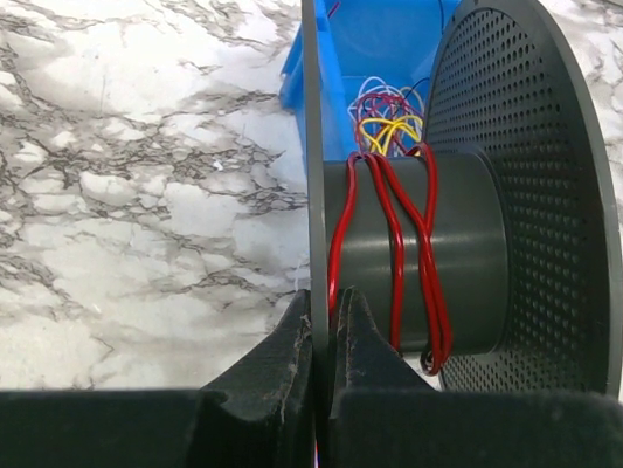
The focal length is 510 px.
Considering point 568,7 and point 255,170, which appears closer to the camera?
point 255,170

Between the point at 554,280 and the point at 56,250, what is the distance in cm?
34.2

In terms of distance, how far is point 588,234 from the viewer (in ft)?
0.375

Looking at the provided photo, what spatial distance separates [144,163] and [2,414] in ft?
1.276

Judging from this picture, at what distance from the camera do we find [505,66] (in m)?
0.156

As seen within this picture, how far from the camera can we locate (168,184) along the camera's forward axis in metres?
0.404

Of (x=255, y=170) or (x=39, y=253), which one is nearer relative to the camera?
(x=39, y=253)

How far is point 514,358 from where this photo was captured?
15.1 centimetres

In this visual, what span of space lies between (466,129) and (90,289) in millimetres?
293

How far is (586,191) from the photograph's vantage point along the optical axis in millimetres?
116

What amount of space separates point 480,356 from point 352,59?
0.324 metres

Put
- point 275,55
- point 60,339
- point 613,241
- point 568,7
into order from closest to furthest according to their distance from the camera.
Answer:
point 613,241 → point 60,339 → point 275,55 → point 568,7

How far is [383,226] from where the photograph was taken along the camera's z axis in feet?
0.530

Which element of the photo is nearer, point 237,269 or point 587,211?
point 587,211

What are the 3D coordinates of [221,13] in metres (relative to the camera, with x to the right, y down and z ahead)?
(-0.078, -0.194, 0.455)

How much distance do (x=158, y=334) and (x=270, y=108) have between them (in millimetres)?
208

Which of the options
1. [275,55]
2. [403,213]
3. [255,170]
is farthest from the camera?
[275,55]

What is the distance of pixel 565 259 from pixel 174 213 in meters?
0.323

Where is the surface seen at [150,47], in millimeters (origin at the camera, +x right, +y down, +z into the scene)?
(-131, -153, 428)

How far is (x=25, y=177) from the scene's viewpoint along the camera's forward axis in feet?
1.239

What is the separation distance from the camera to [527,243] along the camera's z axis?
14.3 cm

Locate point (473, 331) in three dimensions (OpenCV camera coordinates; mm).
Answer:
(54, 32, 164)

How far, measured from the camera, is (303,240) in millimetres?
422
